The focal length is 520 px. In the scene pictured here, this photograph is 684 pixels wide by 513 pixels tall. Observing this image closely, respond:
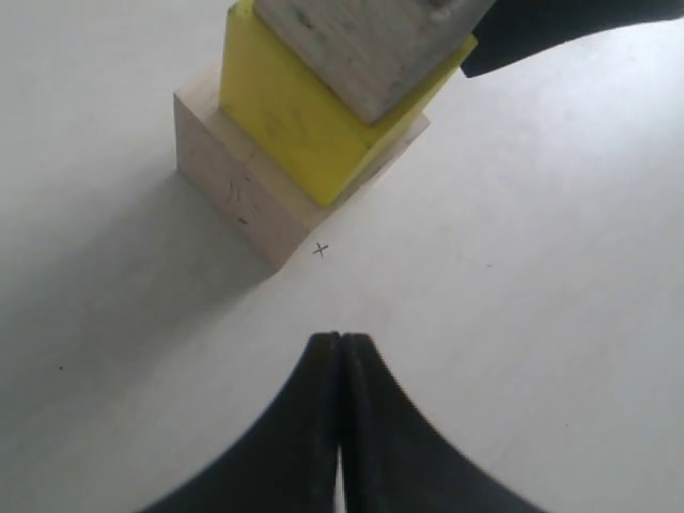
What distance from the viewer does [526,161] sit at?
350mm

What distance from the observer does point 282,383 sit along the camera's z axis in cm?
26.7

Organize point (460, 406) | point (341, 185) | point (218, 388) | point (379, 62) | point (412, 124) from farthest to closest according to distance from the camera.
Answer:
point (460, 406)
point (218, 388)
point (412, 124)
point (341, 185)
point (379, 62)

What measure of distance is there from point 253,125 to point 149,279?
10.9cm

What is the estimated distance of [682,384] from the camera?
0.334m

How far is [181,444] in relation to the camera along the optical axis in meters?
0.247

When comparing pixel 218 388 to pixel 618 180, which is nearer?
pixel 218 388

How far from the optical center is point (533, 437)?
296 mm

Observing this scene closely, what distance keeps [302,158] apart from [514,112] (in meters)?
0.219

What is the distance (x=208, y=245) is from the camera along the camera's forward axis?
0.277 m

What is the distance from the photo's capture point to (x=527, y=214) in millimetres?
339

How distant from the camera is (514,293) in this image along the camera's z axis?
1.047 ft

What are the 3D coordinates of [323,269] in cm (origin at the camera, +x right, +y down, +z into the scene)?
(-0.9, 2.1, 29.0)

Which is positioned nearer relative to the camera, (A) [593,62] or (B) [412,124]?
(B) [412,124]

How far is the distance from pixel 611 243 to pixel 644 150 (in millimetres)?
84

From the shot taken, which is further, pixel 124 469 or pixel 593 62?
pixel 593 62

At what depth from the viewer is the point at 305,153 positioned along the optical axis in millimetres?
190

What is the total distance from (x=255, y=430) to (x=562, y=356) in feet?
0.926

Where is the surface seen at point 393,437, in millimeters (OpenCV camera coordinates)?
(8, 29, 76)

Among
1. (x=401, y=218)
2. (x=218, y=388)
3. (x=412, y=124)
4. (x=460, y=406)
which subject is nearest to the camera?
(x=412, y=124)

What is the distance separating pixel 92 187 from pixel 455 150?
21.3 cm

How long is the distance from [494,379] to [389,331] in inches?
2.64

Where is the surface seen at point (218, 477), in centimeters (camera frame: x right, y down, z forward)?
(-1.5, 3.0, 6.5)
